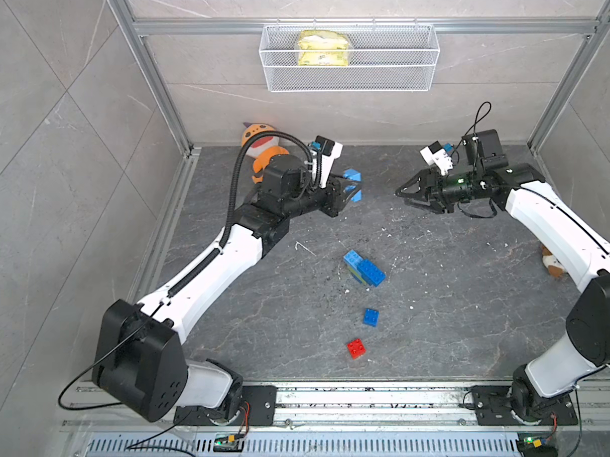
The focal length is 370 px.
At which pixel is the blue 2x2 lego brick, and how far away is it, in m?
(371, 317), 0.849 m
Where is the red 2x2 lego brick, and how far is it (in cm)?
(356, 347), 81.2 cm
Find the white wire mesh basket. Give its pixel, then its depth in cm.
(314, 58), 88.3 cm
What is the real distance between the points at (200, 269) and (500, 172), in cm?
49.1
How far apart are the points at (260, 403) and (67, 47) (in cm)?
82.6
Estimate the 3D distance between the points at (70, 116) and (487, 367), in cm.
103.4
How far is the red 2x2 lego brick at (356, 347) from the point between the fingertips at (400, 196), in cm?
35.0
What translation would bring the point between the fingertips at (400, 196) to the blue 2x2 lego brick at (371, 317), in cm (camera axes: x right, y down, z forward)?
-5.9, 28.4, 5.2
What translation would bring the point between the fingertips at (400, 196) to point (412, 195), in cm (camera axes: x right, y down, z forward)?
1.7, -0.5, -5.5
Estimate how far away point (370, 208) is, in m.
1.070
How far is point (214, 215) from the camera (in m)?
1.058
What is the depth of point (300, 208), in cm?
66.4
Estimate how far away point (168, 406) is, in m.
0.449
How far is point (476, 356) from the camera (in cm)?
81.8
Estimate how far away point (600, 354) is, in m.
0.459
